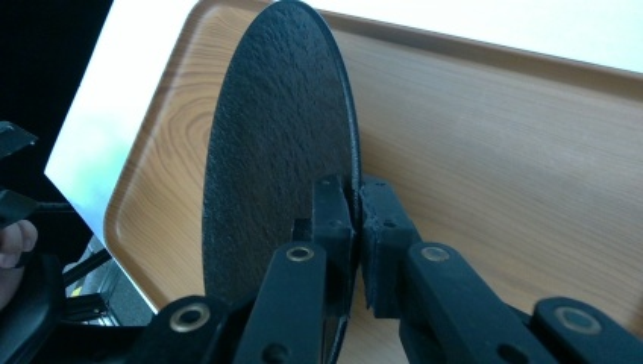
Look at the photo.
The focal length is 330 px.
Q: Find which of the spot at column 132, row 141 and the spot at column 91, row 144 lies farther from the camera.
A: the spot at column 91, row 144
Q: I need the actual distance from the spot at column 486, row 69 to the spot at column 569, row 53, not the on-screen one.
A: 38 millimetres
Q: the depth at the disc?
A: 184 millimetres
